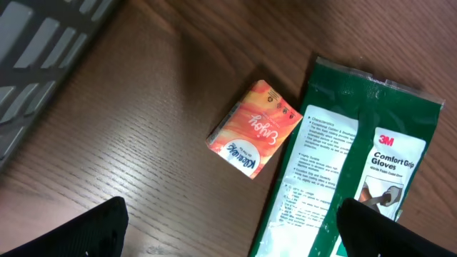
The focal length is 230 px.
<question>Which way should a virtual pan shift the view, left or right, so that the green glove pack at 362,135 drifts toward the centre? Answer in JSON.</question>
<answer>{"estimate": "right"}</answer>
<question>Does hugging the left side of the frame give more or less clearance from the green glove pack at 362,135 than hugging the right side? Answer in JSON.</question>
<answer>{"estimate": "more"}</answer>
